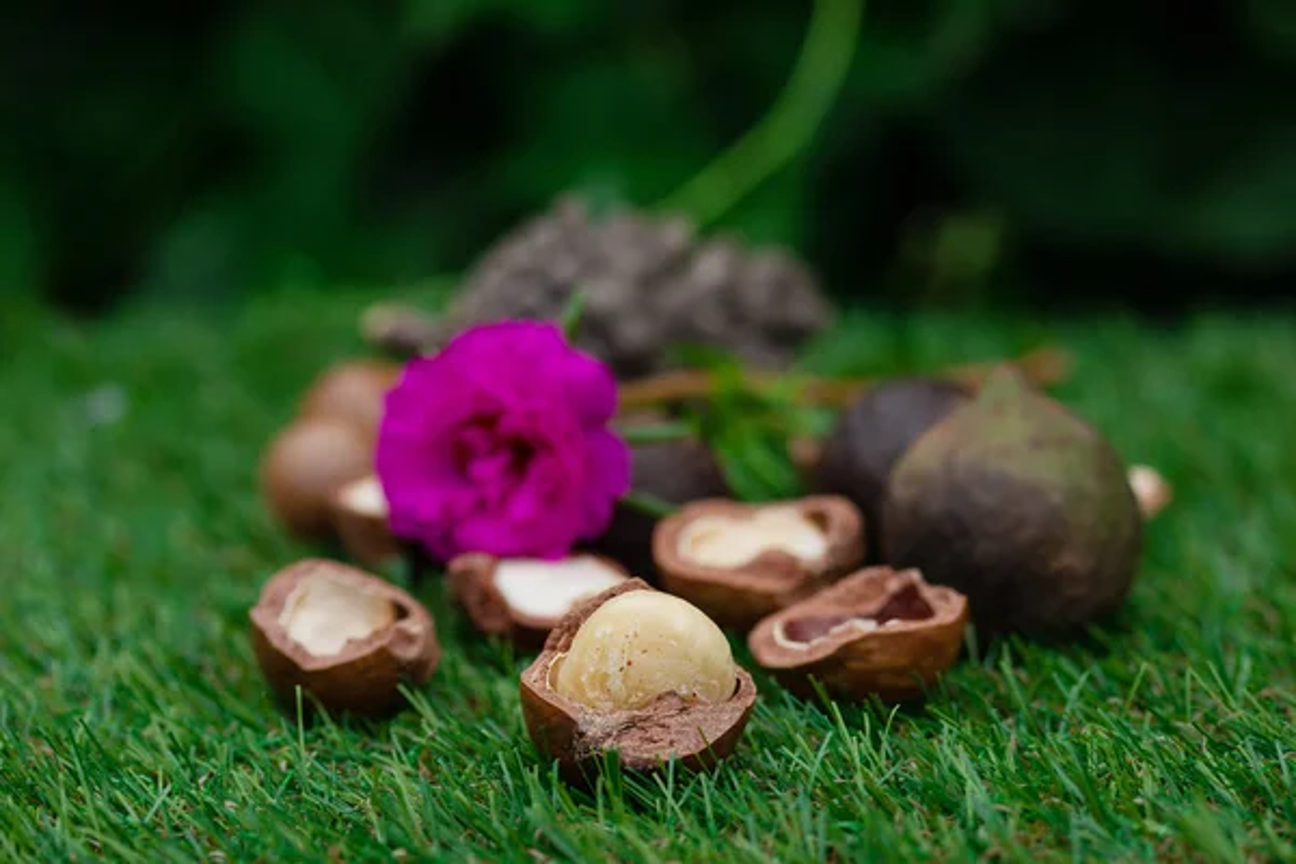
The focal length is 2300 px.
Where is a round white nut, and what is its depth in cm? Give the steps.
Pixel: (646, 655)
Opposite edges: (556, 662), (729, 649)
Size in the image = sqrt((729 - 556)^2 + (662 - 649)^2) = 173 px
True size ≈ 1.9 cm
Distance from the camera = focal length * true size / size in the image = 2300 * 1.9 / 173 = 25.3 cm
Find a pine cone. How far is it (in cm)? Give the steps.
Pixel: (644, 290)
Opposite edges: (471, 273), (830, 312)
Size in the image = sqrt((830 - 471)^2 + (312 - 273)^2) = 361 px
True size ≈ 5.9 cm
Distance from the camera = focal length * true size / size in the image = 2300 * 5.9 / 361 = 37.6 cm
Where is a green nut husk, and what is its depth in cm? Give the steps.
Pixel: (1016, 513)
Opposite edges: (921, 437), (1124, 599)
Size in the image = sqrt((1124 - 921)^2 + (599 - 437)^2) = 260 px
True size ≈ 3.3 cm
Distance from the camera = focal length * true size / size in the image = 2300 * 3.3 / 260 = 29.2 cm
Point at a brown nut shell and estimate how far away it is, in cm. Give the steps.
Pixel: (627, 726)
Opposite edges: (521, 690), (739, 737)
Size in the image = sqrt((739 - 521)^2 + (737 - 690)^2) = 223 px
True size ≈ 2.4 cm
Distance from the camera = focal length * true size / size in the image = 2300 * 2.4 / 223 = 24.8 cm
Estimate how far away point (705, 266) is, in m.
0.388
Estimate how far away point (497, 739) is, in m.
0.266
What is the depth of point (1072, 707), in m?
0.270
